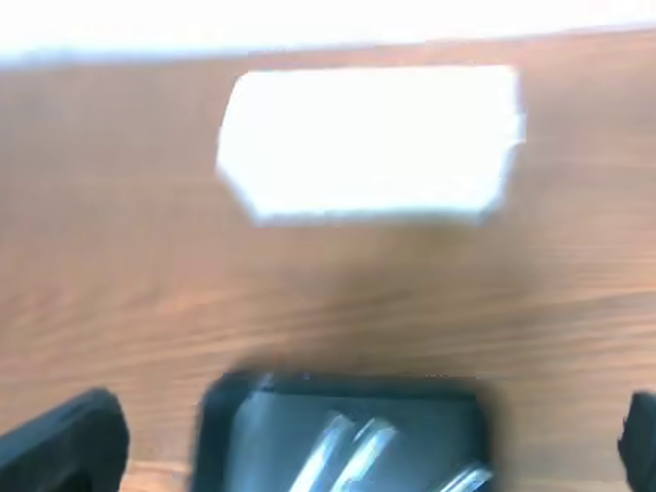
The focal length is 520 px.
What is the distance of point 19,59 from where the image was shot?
1.843 feet

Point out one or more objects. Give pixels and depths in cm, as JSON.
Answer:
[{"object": "rack", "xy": [367, 140], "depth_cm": 33.6}, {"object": "tray", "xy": [212, 451], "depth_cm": 35.4}]

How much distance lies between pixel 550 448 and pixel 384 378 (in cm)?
11.7

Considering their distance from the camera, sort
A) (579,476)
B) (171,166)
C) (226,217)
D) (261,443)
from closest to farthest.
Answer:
(579,476) → (261,443) → (226,217) → (171,166)

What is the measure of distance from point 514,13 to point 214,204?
1.012 ft

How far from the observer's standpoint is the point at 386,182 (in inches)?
14.28

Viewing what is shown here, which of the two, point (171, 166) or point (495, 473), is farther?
point (171, 166)

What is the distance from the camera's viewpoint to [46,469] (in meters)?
0.077

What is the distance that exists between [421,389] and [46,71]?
0.492 metres

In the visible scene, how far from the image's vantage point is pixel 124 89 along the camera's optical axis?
526 mm

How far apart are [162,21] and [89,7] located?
63mm

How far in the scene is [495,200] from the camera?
0.398 m

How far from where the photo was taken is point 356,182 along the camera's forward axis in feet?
1.204

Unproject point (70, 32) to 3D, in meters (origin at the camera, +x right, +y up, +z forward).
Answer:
(-0.244, 0.203, 0.520)

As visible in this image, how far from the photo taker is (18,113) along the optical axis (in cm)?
54.0

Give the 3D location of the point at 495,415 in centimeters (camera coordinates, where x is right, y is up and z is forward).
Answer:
(11.2, -11.3, 33.1)

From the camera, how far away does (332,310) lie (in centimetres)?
38.5

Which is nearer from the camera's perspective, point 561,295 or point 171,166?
point 561,295
